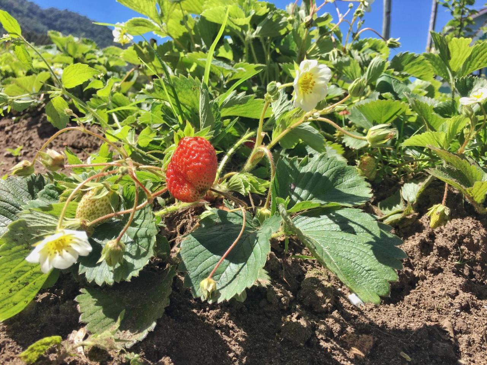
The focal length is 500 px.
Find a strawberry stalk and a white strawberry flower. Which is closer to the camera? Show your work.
Strawberry stalk: pixel (127, 210), depth ≈ 25.5 cm
White strawberry flower: pixel (60, 249), depth ≈ 22.2 cm
Depths: 22.2 < 25.5
Answer: white strawberry flower
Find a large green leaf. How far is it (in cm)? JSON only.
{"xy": [351, 248], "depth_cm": 25.4}
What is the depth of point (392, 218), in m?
0.337
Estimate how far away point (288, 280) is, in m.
0.299
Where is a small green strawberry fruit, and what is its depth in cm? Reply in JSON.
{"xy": [95, 205], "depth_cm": 26.0}
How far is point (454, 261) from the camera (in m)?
0.314
